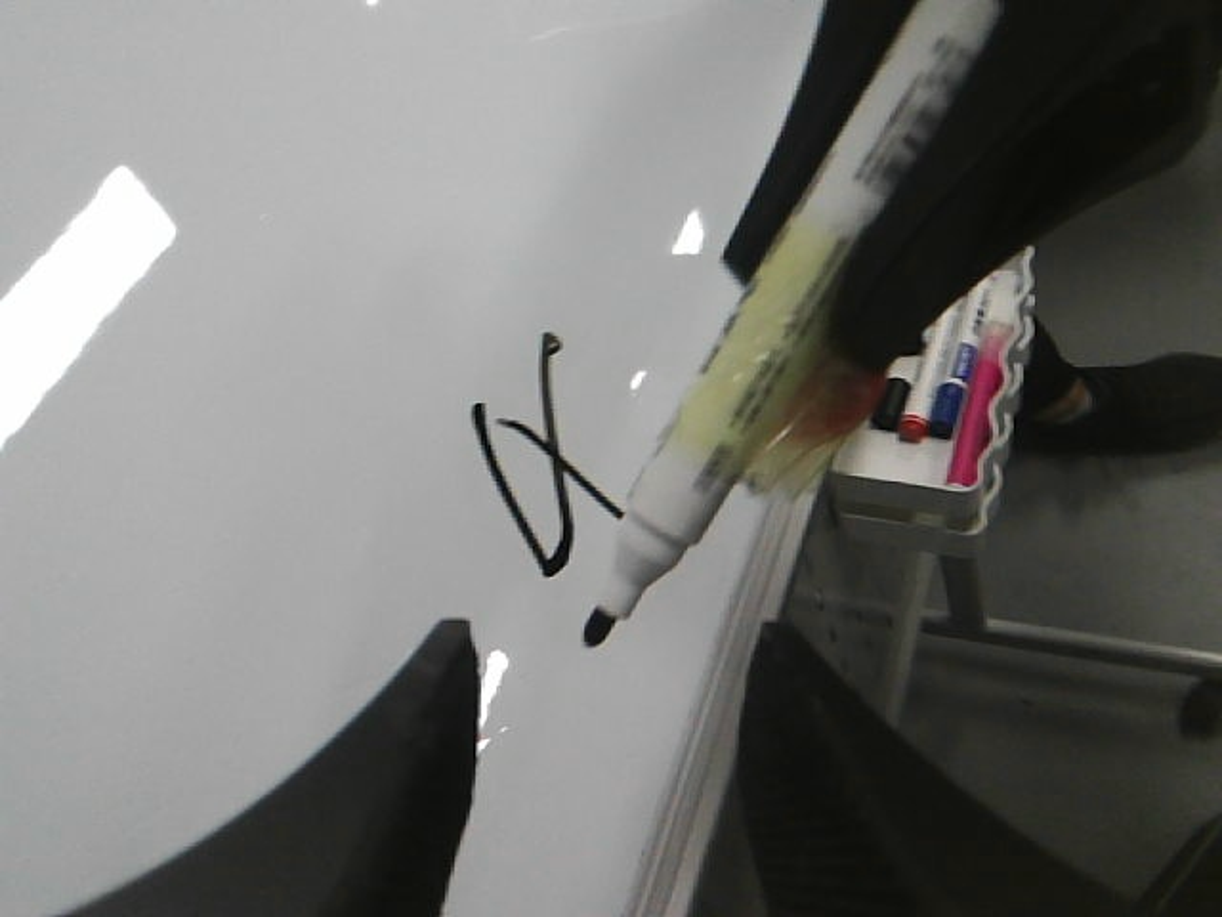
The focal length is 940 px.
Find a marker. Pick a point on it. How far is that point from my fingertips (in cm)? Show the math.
Where the fingertips would meet: pixel (609, 688), depth ≈ 11.6 cm
Marker: pixel (749, 383), depth ≈ 16.3 cm
Forward = object depth − fingertip depth = 16.3 − 11.6 = 4.7 cm
Right of the fingertips ≈ 2.4 cm
Down from the fingertips ≈ -4.0 cm
Total distance = √(forward² + right² + down²) = √(4.7² + 2.4² + (-4.0)²) = 6.6 cm
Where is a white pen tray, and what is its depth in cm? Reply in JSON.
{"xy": [892, 495], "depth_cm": 55.1}
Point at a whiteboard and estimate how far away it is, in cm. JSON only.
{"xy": [302, 228], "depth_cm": 33.6}
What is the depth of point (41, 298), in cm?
29.4
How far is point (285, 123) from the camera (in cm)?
35.1
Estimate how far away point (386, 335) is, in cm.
33.0
